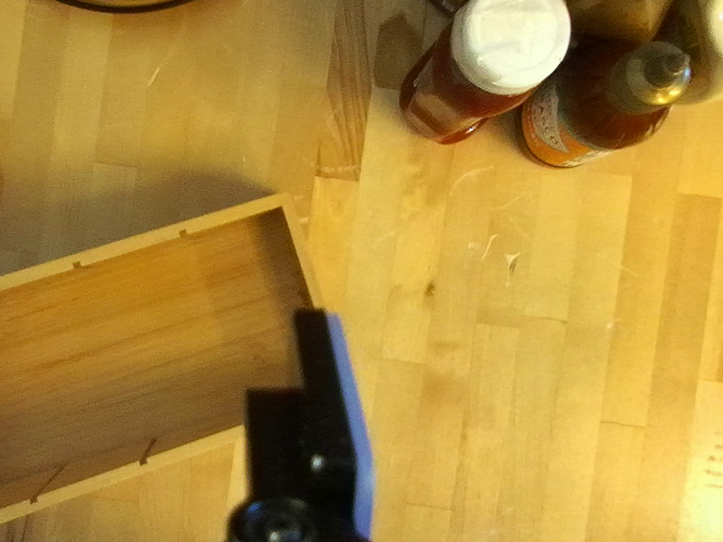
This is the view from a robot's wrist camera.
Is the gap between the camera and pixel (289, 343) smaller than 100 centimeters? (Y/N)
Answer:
Y
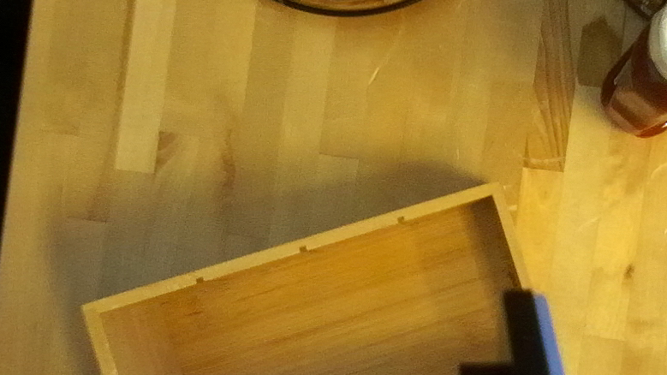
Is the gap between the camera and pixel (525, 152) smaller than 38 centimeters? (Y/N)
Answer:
N
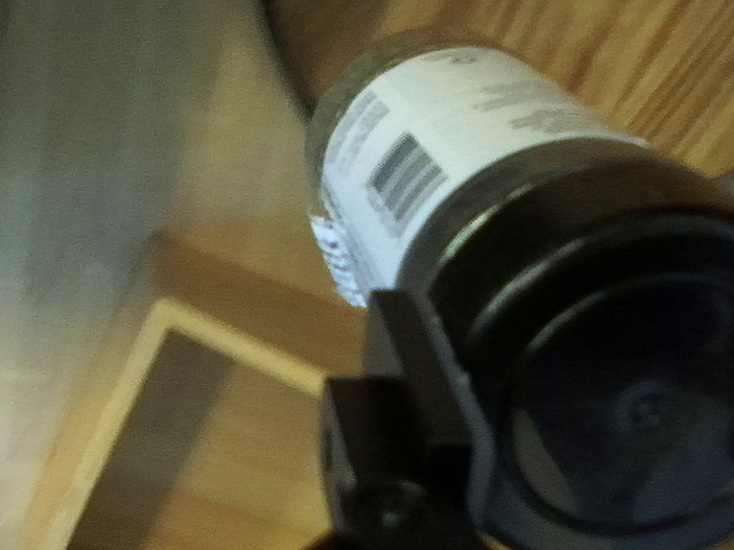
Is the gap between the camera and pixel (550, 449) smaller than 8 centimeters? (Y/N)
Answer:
N
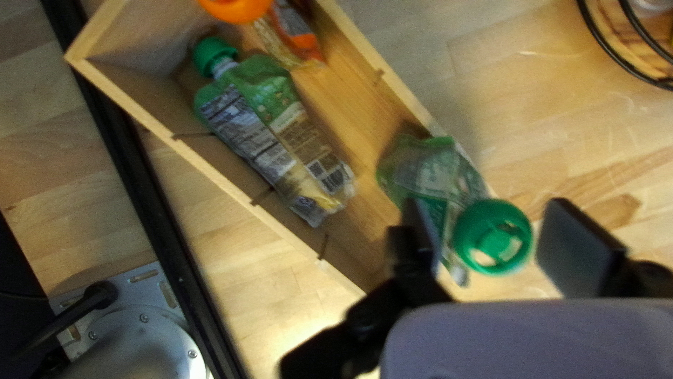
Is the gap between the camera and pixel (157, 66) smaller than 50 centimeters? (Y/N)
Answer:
Y
